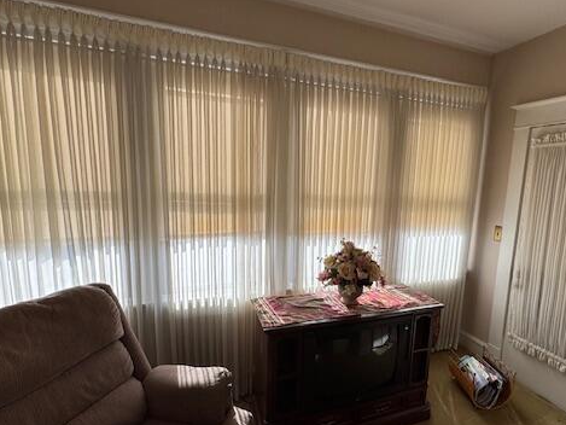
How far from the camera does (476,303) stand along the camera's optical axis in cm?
286

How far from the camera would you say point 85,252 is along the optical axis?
207 cm

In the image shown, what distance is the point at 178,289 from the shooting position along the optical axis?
2.24m

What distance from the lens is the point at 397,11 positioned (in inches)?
91.1

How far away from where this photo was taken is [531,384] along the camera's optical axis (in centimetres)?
233

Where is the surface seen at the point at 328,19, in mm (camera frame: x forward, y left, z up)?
(2350, -348, 1372)

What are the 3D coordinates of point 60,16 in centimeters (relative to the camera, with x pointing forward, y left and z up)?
(193, 115, 103)

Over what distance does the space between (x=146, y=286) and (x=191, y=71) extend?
54.5 inches

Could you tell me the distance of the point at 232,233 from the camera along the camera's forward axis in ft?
7.49

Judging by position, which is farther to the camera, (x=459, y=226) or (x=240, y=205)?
(x=459, y=226)

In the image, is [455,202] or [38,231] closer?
[38,231]

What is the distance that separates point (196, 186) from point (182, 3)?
1104 millimetres

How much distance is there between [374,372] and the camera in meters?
2.03

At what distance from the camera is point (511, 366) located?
2490 mm

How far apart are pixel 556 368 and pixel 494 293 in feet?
2.31

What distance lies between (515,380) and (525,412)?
0.39 m

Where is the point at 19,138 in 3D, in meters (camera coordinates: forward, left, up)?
(1.95, 1.38, 0.39)

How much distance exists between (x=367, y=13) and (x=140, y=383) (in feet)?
8.95

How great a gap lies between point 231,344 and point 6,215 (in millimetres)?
1505

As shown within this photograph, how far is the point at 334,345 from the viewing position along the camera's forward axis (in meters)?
1.93

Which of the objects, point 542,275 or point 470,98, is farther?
point 470,98
